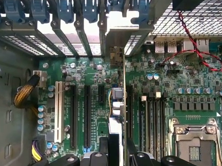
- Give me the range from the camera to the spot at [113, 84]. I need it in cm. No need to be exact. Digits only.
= 25
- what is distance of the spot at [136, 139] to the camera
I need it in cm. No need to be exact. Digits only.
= 24
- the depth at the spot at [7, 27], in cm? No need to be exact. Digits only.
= 14
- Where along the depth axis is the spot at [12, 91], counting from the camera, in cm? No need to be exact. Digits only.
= 19
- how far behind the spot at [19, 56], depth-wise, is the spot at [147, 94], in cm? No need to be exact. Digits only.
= 4
